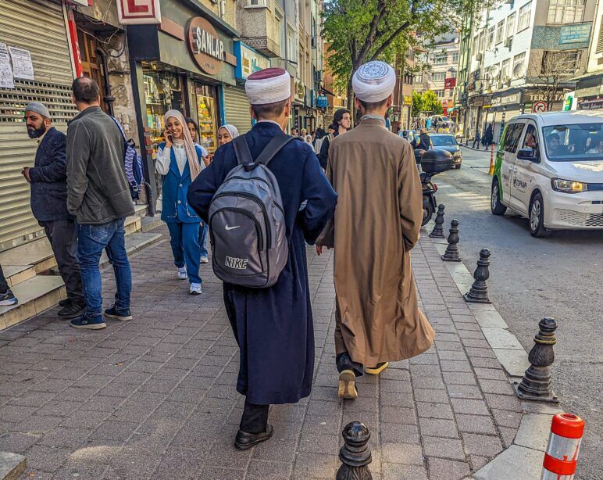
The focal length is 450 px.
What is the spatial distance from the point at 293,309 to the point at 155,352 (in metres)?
1.87

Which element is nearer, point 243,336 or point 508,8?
point 243,336

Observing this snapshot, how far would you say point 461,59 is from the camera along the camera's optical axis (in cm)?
6700

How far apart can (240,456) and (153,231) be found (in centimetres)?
611

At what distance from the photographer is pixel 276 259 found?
2.24m

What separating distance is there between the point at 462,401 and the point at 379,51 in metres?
19.1

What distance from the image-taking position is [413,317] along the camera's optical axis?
10.4ft

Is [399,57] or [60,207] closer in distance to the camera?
[60,207]

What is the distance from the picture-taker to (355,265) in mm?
3143

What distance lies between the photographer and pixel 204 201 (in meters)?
2.50

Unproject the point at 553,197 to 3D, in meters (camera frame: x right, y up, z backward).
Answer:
(4.00, 0.68, -7.11)

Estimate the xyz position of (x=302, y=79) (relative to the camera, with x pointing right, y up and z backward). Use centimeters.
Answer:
(8, 1111, -3097)

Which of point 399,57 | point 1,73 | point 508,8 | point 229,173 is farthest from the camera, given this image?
point 508,8

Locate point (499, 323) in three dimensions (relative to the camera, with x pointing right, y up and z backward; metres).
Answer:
(1.92, -0.81, -4.34)

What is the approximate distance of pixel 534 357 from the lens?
3.12m

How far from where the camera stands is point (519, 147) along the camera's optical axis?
8617 millimetres

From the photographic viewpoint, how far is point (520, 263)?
6.45 meters

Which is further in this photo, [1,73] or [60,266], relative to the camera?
[1,73]

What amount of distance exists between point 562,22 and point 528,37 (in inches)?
101

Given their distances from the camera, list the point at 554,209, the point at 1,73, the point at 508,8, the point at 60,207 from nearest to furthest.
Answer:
the point at 60,207, the point at 1,73, the point at 554,209, the point at 508,8

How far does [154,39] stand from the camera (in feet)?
28.7

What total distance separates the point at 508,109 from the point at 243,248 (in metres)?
47.0

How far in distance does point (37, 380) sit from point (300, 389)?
2102 mm
